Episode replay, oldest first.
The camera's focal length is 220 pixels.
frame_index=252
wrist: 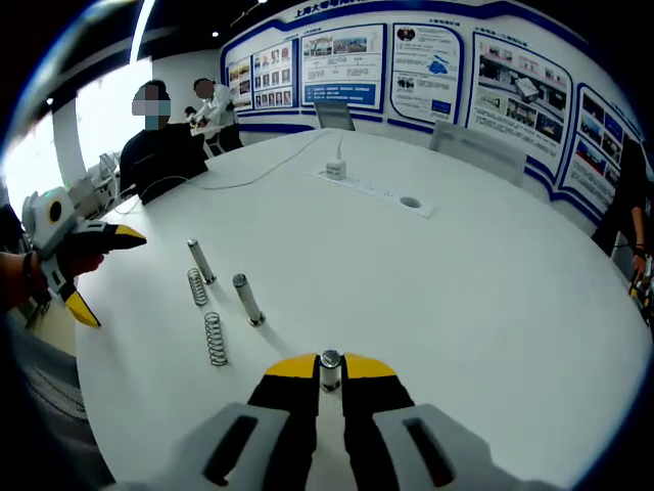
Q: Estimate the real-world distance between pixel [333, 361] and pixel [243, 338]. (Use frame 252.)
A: 10.7 centimeters
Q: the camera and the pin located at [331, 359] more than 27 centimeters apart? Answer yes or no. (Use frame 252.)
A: no
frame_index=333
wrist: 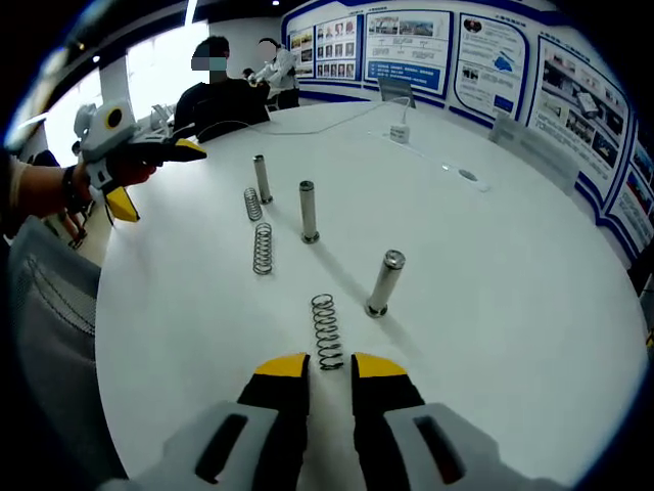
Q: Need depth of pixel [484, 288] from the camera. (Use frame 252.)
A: 21.8 centimeters
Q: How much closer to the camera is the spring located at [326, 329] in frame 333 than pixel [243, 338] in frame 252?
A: 3.2 centimeters
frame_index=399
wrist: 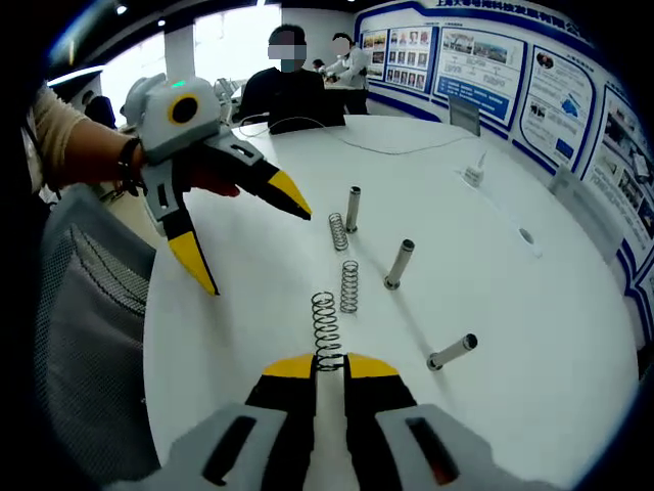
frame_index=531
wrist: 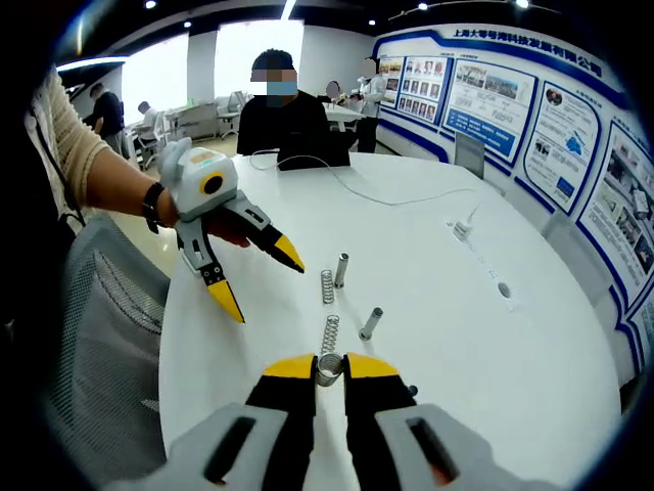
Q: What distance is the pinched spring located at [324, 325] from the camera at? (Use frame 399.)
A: 17.8 centimeters
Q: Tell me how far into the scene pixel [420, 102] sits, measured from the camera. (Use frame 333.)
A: 174.2 centimeters
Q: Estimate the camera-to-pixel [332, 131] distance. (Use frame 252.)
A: 93.2 centimeters
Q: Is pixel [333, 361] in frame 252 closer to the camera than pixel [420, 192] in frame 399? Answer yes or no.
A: yes
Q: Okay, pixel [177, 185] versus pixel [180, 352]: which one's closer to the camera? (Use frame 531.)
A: pixel [177, 185]
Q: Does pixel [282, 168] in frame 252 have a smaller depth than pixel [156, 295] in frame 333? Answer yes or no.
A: no
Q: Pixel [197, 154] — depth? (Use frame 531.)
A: 17.0 centimeters
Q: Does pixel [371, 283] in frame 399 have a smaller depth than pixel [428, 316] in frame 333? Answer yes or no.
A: no
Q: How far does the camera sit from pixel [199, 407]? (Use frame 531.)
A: 15.7 centimeters
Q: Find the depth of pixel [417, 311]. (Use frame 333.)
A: 15.0 centimeters
